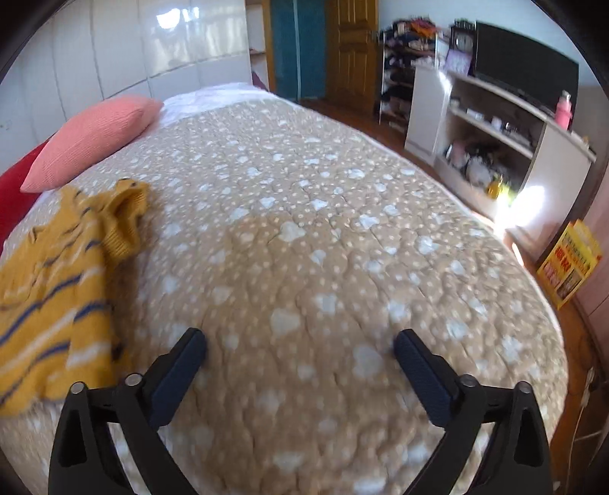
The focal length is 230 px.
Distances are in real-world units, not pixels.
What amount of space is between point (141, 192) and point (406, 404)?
8.71 inches

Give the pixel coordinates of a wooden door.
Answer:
[354,50]

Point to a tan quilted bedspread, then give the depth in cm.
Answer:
(305, 236), 15.5 cm

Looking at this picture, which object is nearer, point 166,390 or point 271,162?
point 166,390

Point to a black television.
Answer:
[525, 80]

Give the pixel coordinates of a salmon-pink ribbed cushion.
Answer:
[95,141]

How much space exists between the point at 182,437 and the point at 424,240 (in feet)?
0.62

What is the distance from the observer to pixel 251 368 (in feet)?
0.33

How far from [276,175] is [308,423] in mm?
196

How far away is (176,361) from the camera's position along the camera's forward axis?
7.6cm

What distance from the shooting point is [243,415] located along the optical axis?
0.09m

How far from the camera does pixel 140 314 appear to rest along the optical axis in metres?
0.12

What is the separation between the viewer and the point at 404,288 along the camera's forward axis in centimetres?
12.6

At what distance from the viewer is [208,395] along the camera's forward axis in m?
0.09

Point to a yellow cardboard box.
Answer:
(571, 263)

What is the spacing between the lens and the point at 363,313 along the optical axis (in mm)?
117

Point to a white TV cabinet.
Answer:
[495,126]

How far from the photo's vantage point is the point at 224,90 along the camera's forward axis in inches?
26.35

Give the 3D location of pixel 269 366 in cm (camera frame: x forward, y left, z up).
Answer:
(10.2, 1.4, -4.9)

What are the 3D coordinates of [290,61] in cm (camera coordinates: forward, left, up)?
(207.7, 12.0, 245.6)

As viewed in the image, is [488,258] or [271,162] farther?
[271,162]

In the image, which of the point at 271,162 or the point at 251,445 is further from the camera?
the point at 271,162

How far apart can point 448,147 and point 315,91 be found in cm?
219.4
